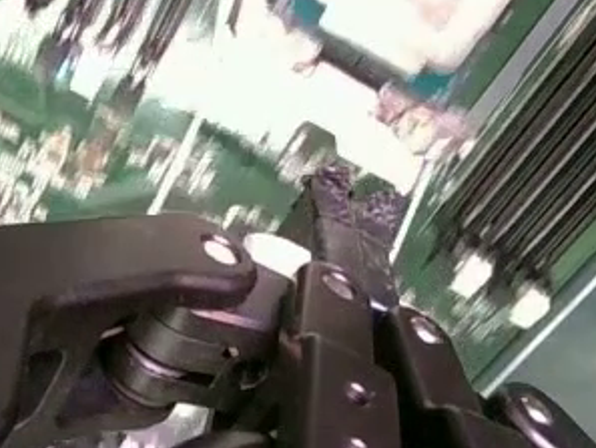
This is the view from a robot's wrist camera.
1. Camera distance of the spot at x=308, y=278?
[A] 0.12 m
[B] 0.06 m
A
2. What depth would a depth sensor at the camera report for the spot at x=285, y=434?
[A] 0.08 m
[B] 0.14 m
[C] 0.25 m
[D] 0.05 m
A
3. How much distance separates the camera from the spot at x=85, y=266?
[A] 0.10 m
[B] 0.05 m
A
